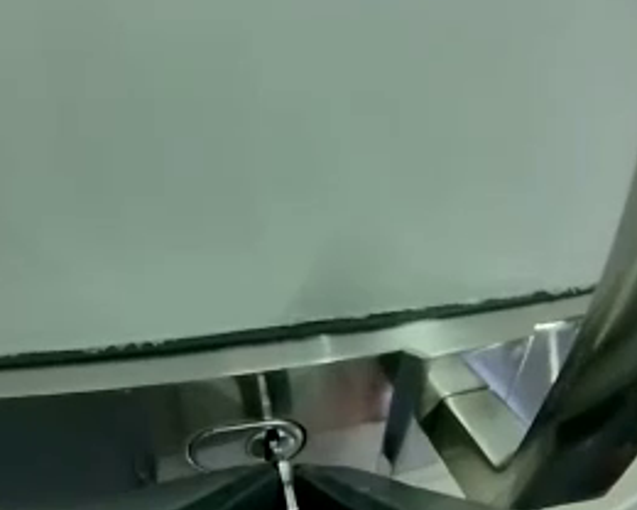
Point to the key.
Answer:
(285,459)

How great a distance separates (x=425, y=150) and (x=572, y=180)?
6.2cm

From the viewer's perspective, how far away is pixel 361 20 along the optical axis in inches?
3.37

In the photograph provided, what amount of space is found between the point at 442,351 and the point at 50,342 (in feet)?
0.437

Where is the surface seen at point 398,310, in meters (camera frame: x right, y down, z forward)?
(0.026, 0.018, 0.121)

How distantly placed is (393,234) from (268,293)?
0.130 ft

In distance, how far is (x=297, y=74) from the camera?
86 mm

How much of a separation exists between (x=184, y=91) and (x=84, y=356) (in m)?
0.086

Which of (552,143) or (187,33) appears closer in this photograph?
(187,33)

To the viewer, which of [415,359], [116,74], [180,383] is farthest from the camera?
[415,359]

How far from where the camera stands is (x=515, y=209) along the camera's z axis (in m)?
0.117

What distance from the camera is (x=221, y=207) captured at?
0.091 meters

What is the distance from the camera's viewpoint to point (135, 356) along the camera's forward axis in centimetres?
10.5

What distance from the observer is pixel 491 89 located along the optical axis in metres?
0.101

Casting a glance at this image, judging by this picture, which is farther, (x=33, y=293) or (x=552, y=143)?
(x=552, y=143)

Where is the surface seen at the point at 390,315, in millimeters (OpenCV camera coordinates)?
(24, 20, 121)

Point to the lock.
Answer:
(231, 447)

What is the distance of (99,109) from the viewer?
0.247ft

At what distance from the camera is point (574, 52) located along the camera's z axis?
0.340 ft
